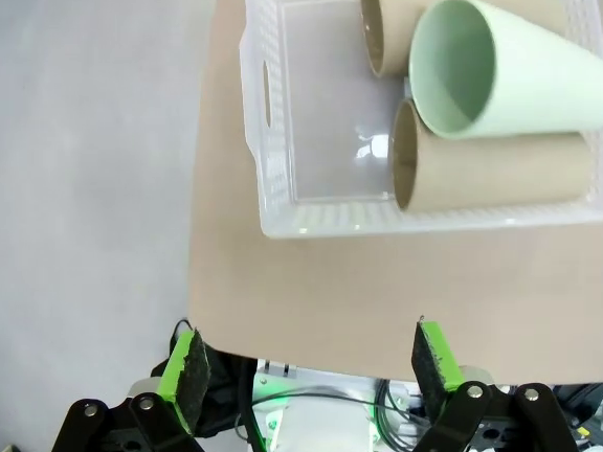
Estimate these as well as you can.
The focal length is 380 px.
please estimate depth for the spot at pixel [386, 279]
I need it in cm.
About 34.9 cm.
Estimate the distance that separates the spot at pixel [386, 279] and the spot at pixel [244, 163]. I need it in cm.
About 17.1 cm.
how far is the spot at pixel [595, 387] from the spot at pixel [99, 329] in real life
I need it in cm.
About 175.0 cm.
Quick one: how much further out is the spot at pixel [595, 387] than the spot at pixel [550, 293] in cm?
About 14.4 cm.
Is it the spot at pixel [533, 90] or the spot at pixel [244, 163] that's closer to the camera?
The spot at pixel [533, 90].
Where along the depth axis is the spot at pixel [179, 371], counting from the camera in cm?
About 10.7 cm.
